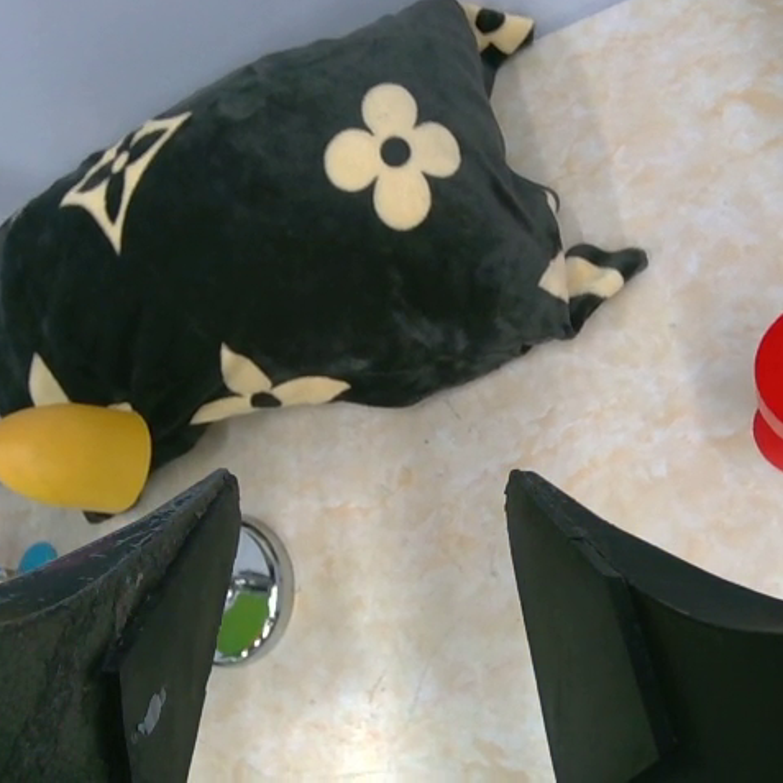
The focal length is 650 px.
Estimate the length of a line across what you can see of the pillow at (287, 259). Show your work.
Physical size ≈ 28.9 cm
Edges: (216, 82), (343, 399)
Size in pixels = √((343 − 216)² + (399 − 82)²) = 341 px
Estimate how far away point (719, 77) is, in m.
0.566
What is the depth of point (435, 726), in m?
0.535
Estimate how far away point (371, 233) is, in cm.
47.9
